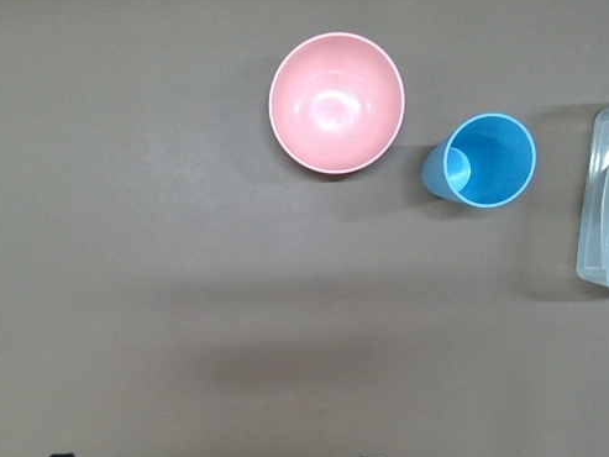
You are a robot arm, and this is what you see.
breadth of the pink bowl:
5.3 in.
